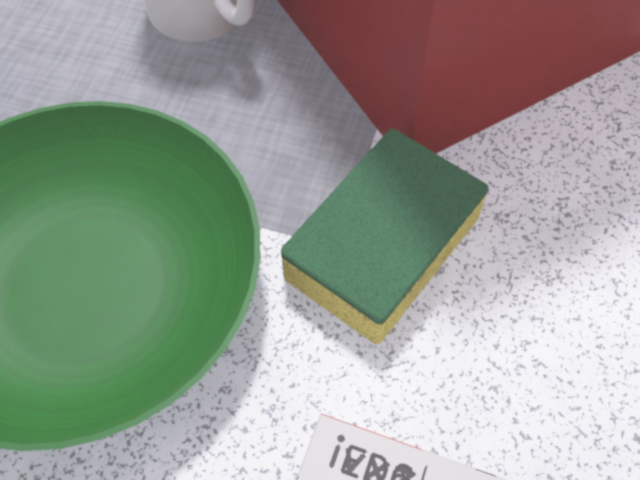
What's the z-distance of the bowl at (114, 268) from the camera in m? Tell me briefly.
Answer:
Along the camera's viewing axis, the bowl at (114, 268) is 0.405 metres out.
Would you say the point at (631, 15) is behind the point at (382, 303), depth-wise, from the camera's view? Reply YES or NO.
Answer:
YES.
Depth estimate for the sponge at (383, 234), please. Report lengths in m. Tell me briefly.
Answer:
Looking through the camera, the sponge at (383, 234) is about 0.381 metres away.
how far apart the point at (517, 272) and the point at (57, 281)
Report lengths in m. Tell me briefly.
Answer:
The point at (57, 281) lies at a distance from the point at (517, 272) of about 0.247 metres.
